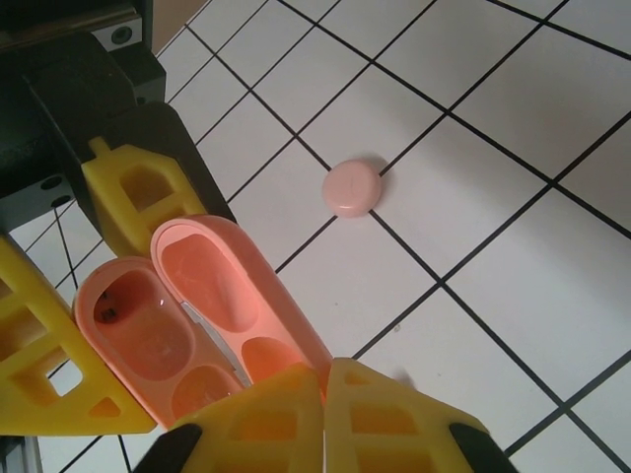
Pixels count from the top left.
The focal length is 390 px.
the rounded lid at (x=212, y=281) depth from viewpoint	9.3 cm
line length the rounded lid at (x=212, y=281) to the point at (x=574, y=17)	35.0 cm
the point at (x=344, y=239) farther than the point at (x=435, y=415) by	25.1 cm
